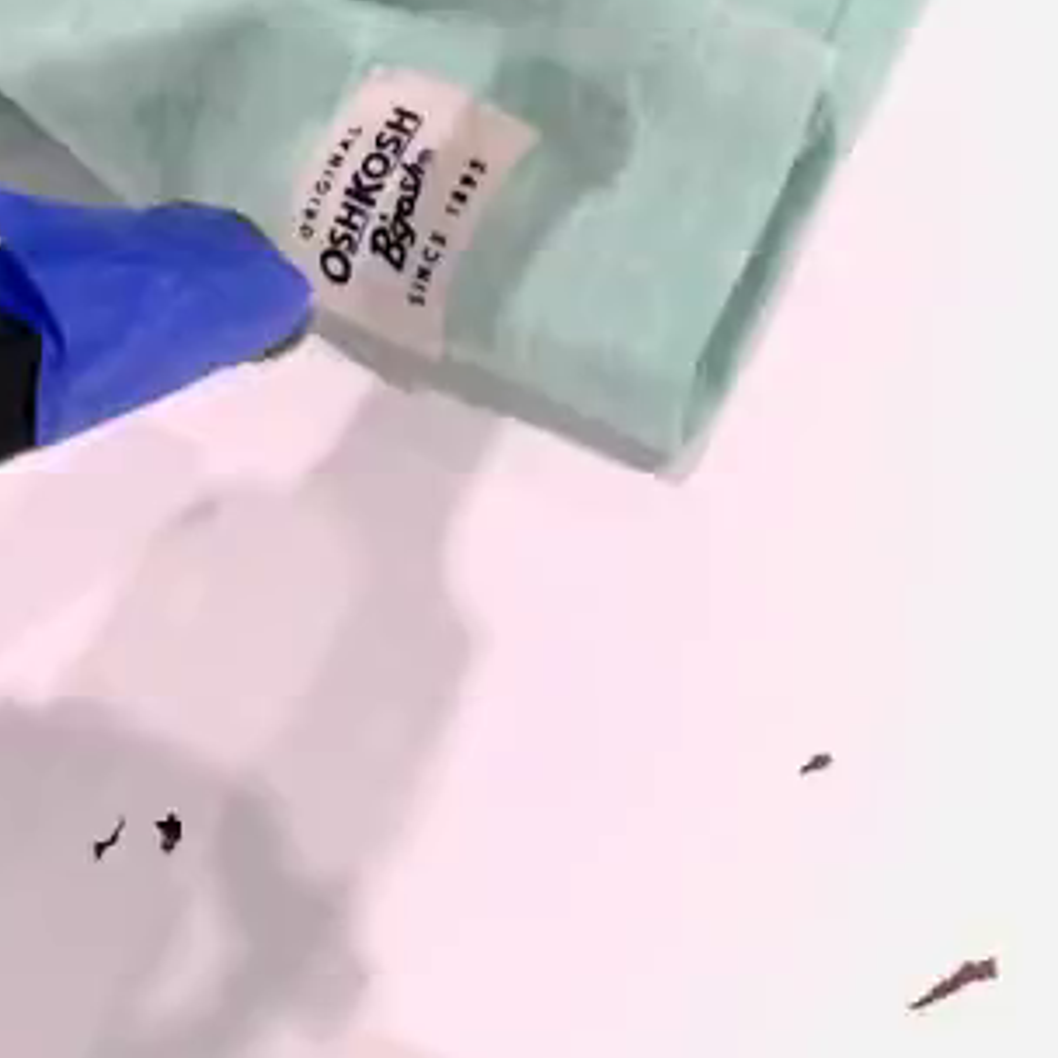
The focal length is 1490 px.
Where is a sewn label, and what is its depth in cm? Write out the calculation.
Location: (395, 203)
Edges: (312, 167), (471, 237)
Size in the image = sqrt((471 - 312)^2 + (237 - 167)^2) = 174 px
True size ≈ 1.7 cm
Distance = focal length * true size / size in the image = 1490 * 1.7 / 174 = 14.6 cm
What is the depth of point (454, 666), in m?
0.136
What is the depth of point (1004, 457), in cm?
12.6
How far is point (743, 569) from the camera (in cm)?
13.0
